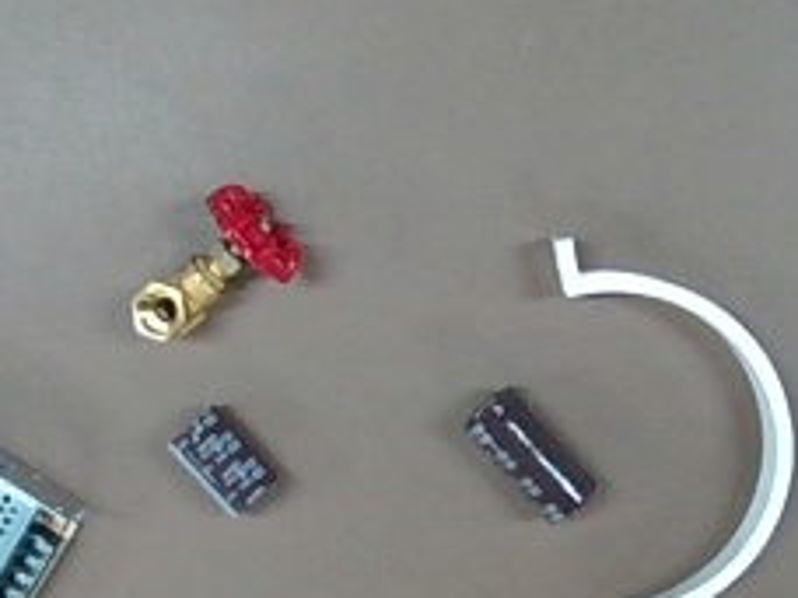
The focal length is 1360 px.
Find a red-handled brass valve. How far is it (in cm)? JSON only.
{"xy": [253, 239], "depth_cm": 58.8}
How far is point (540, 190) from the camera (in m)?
0.618
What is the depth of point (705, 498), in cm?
63.8
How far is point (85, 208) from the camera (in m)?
0.633
